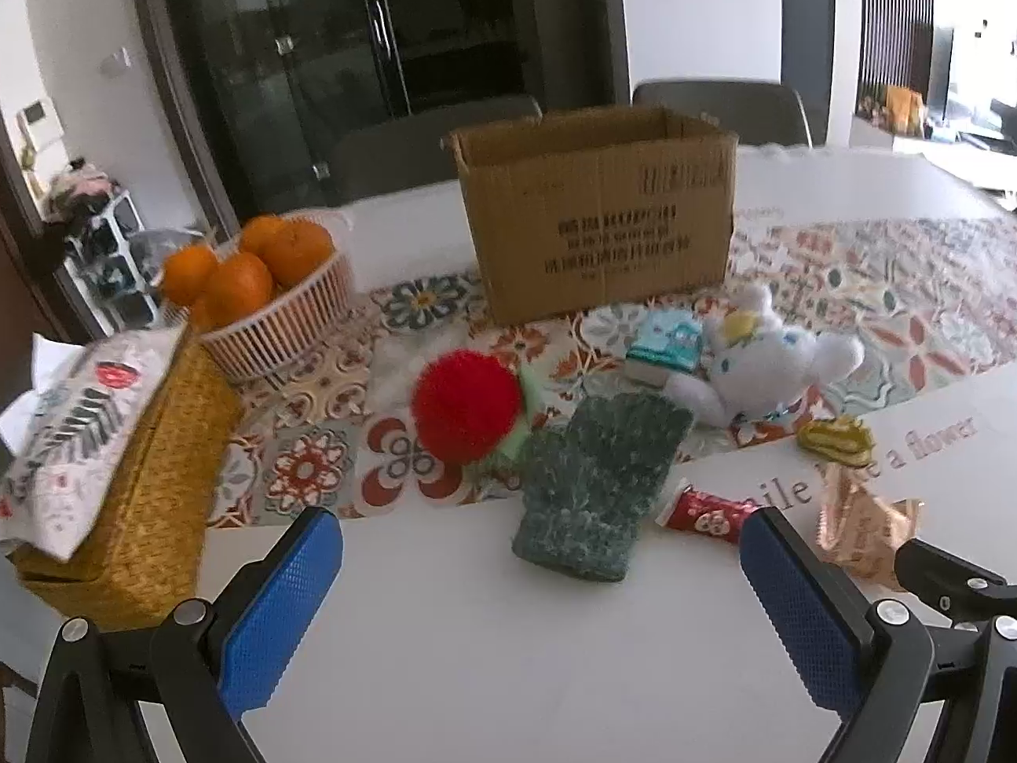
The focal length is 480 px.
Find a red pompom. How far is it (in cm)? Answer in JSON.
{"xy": [469, 401], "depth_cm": 30.5}
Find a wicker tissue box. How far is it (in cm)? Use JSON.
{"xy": [142, 540], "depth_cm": 23.4}
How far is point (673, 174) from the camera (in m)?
0.363
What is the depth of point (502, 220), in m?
0.366
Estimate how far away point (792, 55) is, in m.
2.581
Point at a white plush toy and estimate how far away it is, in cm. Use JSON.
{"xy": [766, 362], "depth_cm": 30.4}
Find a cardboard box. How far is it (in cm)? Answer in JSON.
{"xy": [587, 207], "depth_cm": 37.2}
